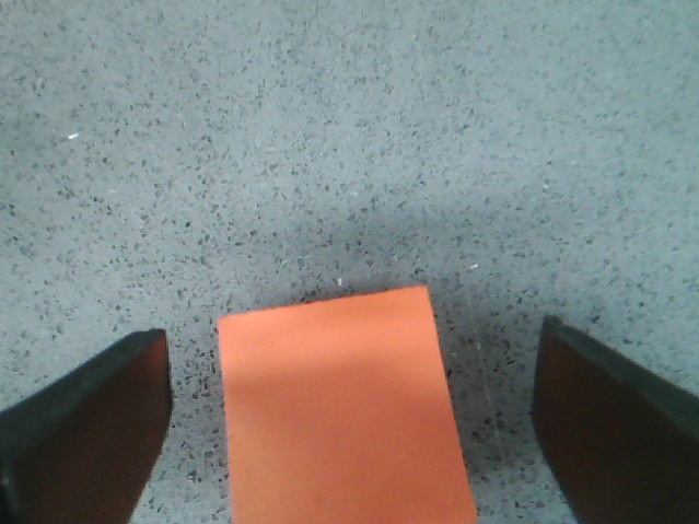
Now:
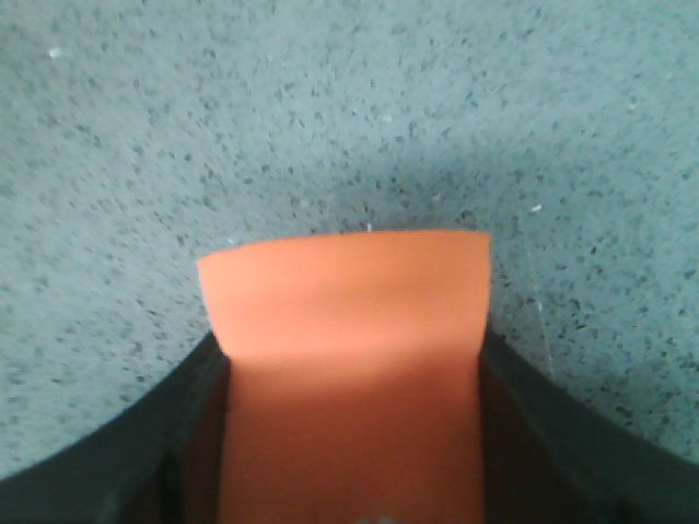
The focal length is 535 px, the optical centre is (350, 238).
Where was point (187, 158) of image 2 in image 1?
[187, 224]
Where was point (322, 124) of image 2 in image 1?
[300, 197]
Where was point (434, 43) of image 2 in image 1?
[391, 134]
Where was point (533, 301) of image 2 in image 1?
[473, 341]
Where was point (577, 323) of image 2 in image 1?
[508, 359]
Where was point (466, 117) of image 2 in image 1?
[417, 193]
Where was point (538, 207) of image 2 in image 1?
[475, 265]
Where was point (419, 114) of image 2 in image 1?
[379, 190]
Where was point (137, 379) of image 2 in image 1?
hidden
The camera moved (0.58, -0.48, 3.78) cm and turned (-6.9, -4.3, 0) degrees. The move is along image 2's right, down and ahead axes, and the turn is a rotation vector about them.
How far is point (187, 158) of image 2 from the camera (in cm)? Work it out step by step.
In image 1: (187, 224)
Lens distortion: small
Without the rotation = (187, 224) rotated by (6.9, 4.3, 0) degrees = (229, 160)
Parallax in x = 229 - 187 = 42 px
Pixels from centre = 229 - 350 = -121 px
Depth = (focal length · move right - pixels from centre · move ahead) / parallax = (535 · 0.58 - (-121) · 3.78) / 42 = (310.3 - (-457.38)) / 42 = 767.68 / 42 = 18.3 cm
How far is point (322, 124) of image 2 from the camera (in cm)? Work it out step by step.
In image 1: (300, 197)
Lens distortion: small
Without the rotation = (300, 197) rotated by (6.9, 4.3, 0) degrees = (340, 132)
Parallax in x = 340 - 322 = 18 px
Pixels from centre = 340 - 350 = -10 px
Depth = (focal length · move right - pixels from centre · move ahead) / parallax = (535 · 0.58 - (-10) · 3.78) / 18 = (310.3 - (-37.8)) / 18 = 348.1 / 18 = 19.3 cm
